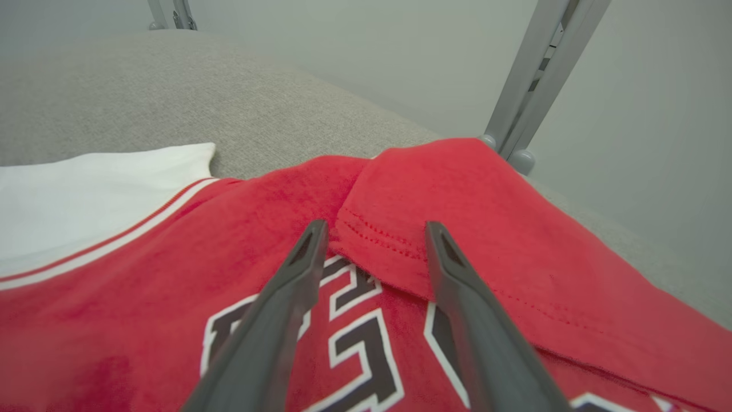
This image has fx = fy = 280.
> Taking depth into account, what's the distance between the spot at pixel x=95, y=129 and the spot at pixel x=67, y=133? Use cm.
2.0 cm
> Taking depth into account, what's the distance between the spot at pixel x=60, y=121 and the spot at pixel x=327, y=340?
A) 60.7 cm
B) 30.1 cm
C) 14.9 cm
B) 30.1 cm
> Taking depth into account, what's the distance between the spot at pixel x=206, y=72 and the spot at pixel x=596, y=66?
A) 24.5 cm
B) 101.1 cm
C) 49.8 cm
C) 49.8 cm
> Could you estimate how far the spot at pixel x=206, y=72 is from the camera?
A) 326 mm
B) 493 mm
A) 326 mm
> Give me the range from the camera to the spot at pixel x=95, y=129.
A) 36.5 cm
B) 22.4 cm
B) 22.4 cm
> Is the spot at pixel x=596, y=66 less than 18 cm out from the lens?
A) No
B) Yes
A) No
